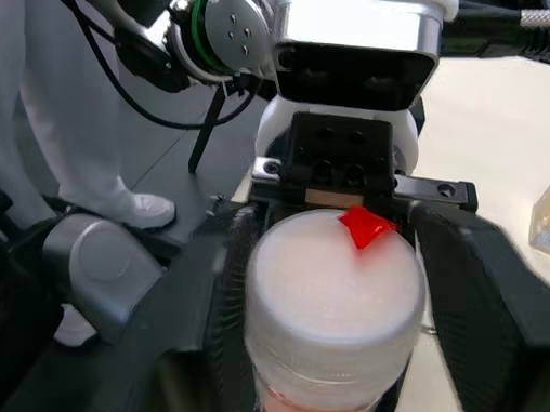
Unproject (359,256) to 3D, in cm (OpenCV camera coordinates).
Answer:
(1.9, 1.1, 9.6)

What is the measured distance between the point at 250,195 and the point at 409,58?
2.53 inches

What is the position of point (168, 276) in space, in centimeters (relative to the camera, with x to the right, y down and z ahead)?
(-1.7, 1.1, 6.8)

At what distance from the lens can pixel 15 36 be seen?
596 millimetres

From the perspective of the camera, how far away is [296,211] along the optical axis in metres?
0.133

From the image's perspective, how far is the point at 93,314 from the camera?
0.417m

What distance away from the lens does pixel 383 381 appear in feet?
0.296

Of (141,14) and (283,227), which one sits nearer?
(283,227)

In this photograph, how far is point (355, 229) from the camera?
99 mm

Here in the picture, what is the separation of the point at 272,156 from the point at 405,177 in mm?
46

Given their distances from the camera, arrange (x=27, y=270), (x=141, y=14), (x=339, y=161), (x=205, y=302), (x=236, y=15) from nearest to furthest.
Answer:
(x=205, y=302)
(x=339, y=161)
(x=236, y=15)
(x=141, y=14)
(x=27, y=270)

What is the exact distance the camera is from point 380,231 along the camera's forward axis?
3.88 inches

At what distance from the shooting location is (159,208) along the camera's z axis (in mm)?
1086

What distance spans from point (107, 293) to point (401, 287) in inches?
15.18

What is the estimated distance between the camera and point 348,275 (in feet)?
0.304

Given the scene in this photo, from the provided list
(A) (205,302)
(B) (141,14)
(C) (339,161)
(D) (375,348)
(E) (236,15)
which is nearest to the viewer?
(A) (205,302)

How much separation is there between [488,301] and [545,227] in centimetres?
32.5

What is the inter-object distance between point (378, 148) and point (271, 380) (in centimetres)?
7.3

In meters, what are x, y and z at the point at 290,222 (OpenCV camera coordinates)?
(0.004, 0.004, 0.102)

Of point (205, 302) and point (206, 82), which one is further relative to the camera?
point (206, 82)

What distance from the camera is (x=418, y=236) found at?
98 millimetres

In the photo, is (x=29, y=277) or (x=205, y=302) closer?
(x=205, y=302)

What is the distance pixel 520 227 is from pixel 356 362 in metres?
0.331
